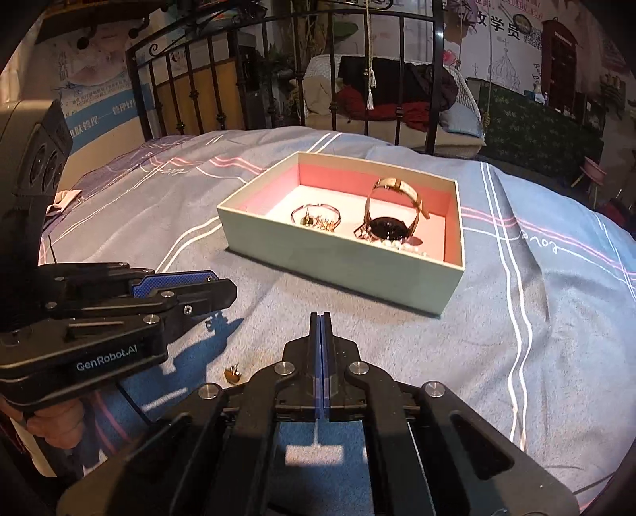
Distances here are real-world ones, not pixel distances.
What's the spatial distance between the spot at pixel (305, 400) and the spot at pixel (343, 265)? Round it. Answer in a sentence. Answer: From the spot at pixel (305, 400) to the spot at pixel (343, 265) it is 0.11 metres.
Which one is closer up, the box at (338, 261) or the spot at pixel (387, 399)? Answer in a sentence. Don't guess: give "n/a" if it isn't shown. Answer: Of the spot at pixel (387, 399) and the box at (338, 261), the one nearer the lens is the spot at pixel (387, 399).
